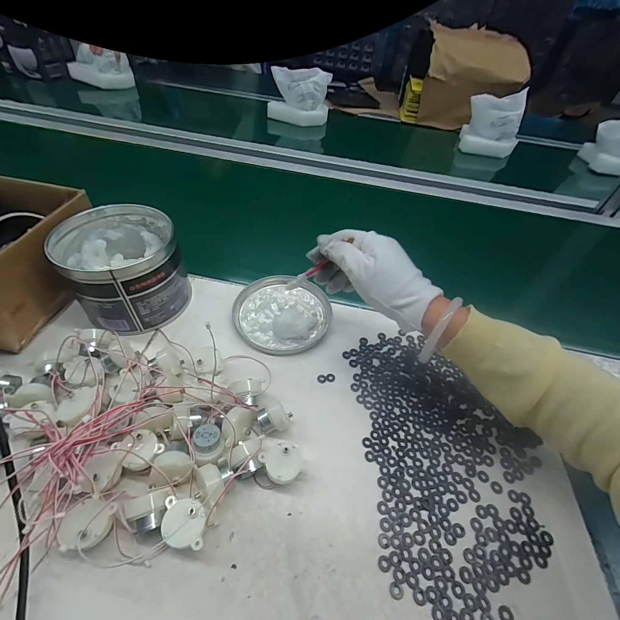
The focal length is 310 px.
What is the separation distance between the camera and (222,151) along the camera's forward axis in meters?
0.779

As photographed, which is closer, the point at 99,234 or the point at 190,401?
the point at 190,401

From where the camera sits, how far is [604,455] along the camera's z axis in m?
0.244

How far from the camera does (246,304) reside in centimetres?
42.6

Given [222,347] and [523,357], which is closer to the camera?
[523,357]

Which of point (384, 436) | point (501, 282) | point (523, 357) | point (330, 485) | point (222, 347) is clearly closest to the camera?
point (523, 357)

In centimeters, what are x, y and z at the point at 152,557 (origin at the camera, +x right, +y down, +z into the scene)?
(-12.4, 19.5, 24.3)

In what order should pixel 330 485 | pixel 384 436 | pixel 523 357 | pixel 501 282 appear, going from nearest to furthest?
1. pixel 523 357
2. pixel 330 485
3. pixel 384 436
4. pixel 501 282

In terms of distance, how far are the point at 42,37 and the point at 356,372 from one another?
54.29 inches

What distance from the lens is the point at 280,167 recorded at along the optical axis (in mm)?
739

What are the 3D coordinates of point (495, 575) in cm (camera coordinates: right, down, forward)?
(15.2, 21.8, 25.4)

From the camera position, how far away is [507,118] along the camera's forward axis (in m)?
0.794

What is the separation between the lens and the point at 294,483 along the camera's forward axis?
289 mm

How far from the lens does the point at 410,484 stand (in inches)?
11.58

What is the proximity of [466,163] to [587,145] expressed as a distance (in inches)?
12.15

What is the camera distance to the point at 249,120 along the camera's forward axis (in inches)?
57.20

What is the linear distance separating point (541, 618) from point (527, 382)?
0.179 m

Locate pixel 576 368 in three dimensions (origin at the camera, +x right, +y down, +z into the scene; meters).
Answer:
(0.210, 0.046, 0.244)

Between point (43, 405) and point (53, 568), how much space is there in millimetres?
133

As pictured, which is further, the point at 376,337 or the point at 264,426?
the point at 376,337

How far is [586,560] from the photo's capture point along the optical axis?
0.877 feet

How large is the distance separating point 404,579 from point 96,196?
5.217 feet

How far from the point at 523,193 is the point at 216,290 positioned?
0.772 metres
